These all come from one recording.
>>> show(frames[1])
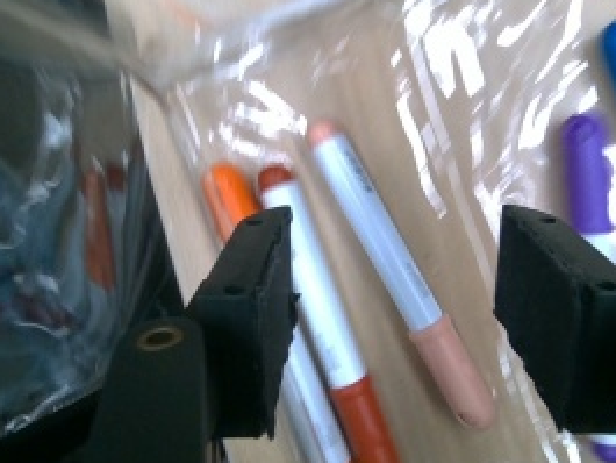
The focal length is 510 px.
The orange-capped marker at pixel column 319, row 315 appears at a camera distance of 7.6 inches.
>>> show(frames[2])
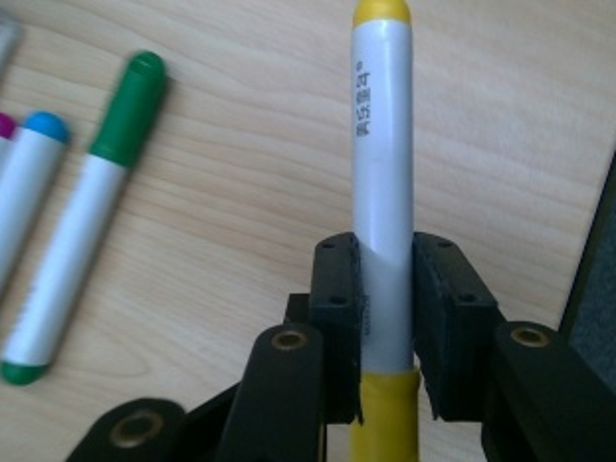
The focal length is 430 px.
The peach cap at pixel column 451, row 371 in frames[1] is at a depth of 7.7 inches.
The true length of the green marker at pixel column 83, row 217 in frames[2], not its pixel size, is 5.2 inches.
